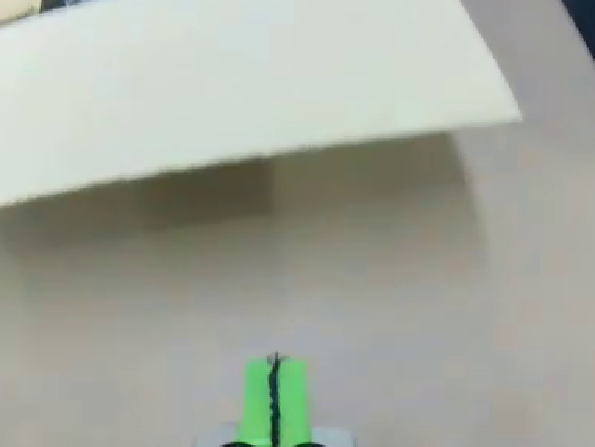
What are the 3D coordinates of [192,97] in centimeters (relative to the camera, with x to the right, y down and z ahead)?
(-4.6, -5.6, 24.1)

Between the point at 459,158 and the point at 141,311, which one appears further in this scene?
the point at 459,158

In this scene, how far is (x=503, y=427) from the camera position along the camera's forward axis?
287 millimetres

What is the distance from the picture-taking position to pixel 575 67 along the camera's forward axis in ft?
1.279

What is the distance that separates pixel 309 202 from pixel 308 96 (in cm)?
11.1

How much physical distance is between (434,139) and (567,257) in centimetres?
11.6

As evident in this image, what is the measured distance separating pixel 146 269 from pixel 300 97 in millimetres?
150

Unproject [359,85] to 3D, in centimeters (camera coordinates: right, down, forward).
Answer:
(2.8, -6.1, 24.3)

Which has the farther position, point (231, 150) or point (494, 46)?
point (494, 46)

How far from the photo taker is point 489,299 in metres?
0.317

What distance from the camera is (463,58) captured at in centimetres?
25.2

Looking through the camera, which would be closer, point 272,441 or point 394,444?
point 272,441

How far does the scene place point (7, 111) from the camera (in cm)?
24.4

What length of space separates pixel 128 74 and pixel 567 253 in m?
0.279

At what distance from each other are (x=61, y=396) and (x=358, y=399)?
169 mm

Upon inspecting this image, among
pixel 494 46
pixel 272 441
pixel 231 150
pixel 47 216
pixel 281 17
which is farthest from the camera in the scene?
pixel 494 46

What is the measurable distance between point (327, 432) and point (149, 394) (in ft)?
0.661

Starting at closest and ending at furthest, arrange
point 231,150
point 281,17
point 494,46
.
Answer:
point 231,150
point 281,17
point 494,46

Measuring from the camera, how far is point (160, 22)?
0.269 metres

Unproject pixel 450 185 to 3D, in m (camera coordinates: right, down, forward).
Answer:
(0.098, -0.025, 0.348)

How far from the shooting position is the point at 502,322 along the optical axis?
12.27 inches

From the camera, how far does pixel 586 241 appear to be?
33.2 centimetres

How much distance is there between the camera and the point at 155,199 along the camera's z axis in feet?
1.126
